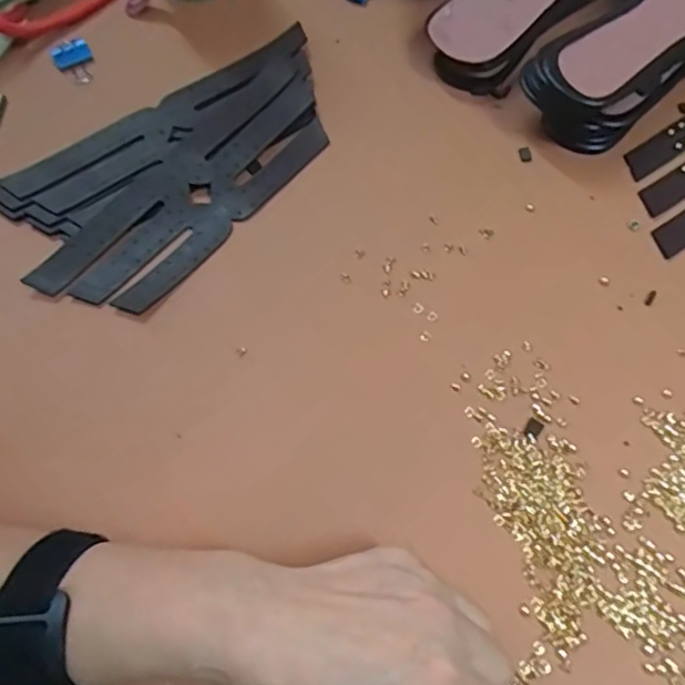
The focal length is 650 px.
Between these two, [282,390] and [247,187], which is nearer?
[282,390]

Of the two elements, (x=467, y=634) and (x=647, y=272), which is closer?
(x=467, y=634)

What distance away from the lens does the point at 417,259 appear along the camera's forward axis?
0.38 meters

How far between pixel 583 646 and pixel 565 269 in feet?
0.64

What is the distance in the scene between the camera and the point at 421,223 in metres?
0.39

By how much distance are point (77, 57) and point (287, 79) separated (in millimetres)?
148

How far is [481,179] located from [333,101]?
0.11 m

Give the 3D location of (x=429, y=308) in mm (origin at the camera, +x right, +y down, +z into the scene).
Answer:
(49, -19, 363)

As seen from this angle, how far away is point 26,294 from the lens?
37.5cm

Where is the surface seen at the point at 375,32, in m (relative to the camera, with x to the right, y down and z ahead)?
(0.023, -0.213, 0.447)

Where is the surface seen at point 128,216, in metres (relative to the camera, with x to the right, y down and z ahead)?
(-0.127, -0.074, 0.385)

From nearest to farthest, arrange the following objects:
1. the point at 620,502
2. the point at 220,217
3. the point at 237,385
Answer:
the point at 620,502
the point at 237,385
the point at 220,217

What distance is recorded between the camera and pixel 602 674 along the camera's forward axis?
11.28 inches

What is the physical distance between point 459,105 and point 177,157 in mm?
182

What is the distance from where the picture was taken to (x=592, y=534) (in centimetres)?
31.1

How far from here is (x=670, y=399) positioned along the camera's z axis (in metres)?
0.34

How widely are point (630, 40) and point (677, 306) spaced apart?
0.16 m

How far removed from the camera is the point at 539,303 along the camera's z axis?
36.4 centimetres

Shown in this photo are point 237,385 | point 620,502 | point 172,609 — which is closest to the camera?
point 172,609

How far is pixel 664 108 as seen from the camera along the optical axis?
413mm

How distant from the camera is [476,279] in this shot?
0.37 meters

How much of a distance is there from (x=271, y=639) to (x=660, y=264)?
0.948 feet

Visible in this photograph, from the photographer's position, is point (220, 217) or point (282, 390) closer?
point (282, 390)
